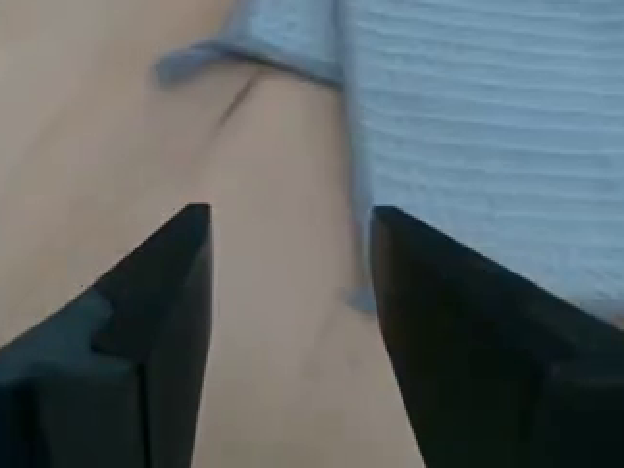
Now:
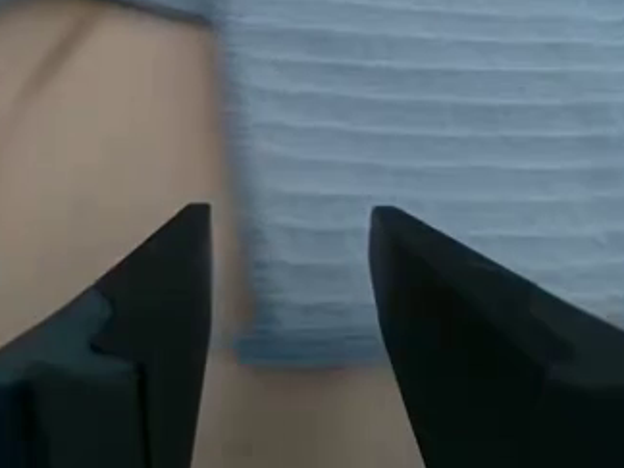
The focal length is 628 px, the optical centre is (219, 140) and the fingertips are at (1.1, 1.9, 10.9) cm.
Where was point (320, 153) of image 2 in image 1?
[408, 178]
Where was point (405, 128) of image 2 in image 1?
[466, 164]
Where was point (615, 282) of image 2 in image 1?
[603, 279]
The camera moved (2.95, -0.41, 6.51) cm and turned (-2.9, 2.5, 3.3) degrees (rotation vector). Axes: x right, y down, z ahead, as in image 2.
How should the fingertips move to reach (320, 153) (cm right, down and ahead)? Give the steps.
Same point in image 1: (408, 178)
Lens distortion: small
With the camera's turn undone = (408, 178) rotated by (2.9, -2.5, -3.3) degrees = (379, 136)
Disparity in x = 379 - 320 = 59 px
Pixels from centre = 379 - 219 = 160 px
Depth = (focal length · move right - pixels from centre · move ahead) / disparity = (628 · 2.95 - 160 · 6.51) / 59 = (1852.6 - 1041.6) / 59 = 811 / 59 = 13.7 cm
Right of the camera = (x - centre x) · depth / focal length = (320 - 219) · 13.7 / 628 = 2.2 cm
Down from the camera = (y - centre y) · depth / focal length = (153 - 140) · 13.7 / 628 = 0.3 cm
Offset = (right, down, depth) - fingertips = (2.2, 0.3, 13.7) - (1.1, 1.9, 10.9) = (1.1, -1.6, 2.8) cm
Between the fingers? no
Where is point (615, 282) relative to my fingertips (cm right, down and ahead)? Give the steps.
Same point in image 1: (603, 279)
Lens distortion: small
With the camera's turn undone = (603, 279) rotated by (2.9, -2.5, -3.3) degrees = (569, 222)
Disparity in y = 222 - 282 = -60 px
Pixels from centre = 222 - 140 = 82 px
Depth = (focal length · move down - pixels from centre · move ahead) / disparity = (628 · (-0.41) - 82 · 6.51) / (-60) = (-257.48 - 533.82) / (-60) = -791.3 / (-60) = 13.2 cm
Right of the camera = (x - centre x) · depth / focal length = (615 - 219) · 13.2 / 628 = 8.3 cm
Down from the camera = (y - centre y) · depth / focal length = (282 - 140) · 13.2 / 628 = 3.0 cm
Offset = (right, down, depth) - fingertips = (8.3, 3.0, 13.2) - (1.1, 1.9, 10.9) = (7.2, 1.1, 2.3) cm
Between the fingers? no
